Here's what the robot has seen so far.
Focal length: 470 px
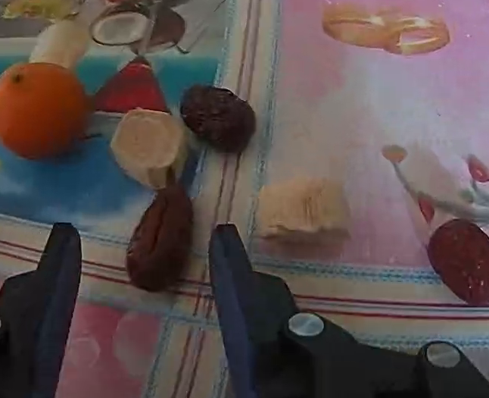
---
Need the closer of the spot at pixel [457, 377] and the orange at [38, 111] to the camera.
the spot at pixel [457, 377]
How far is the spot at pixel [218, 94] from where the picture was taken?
approx. 14.5 centimeters
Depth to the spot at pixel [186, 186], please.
approx. 14.8 centimeters
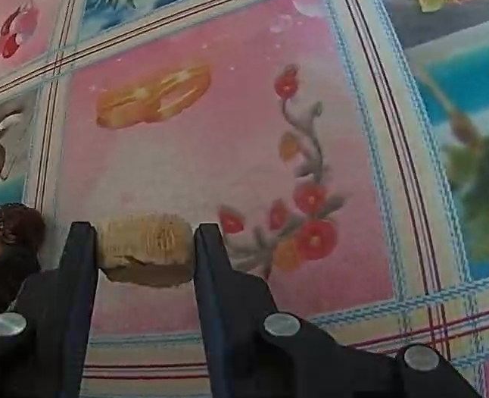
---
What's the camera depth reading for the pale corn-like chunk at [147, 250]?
approx. 11.5 centimeters
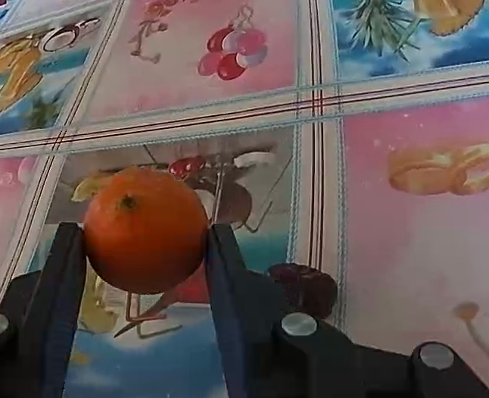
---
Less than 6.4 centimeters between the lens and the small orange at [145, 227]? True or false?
false
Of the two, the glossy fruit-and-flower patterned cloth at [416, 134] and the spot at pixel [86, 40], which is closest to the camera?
the glossy fruit-and-flower patterned cloth at [416, 134]
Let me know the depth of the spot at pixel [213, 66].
approx. 24.4 centimeters
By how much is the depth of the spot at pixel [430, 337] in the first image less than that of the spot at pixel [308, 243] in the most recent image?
4.8 centimeters
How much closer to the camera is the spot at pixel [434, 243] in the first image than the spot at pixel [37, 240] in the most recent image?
8.7 centimeters
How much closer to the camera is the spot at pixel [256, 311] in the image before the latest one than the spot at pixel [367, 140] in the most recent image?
9.7 centimeters
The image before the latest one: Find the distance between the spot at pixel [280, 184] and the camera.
approx. 15.1 centimeters
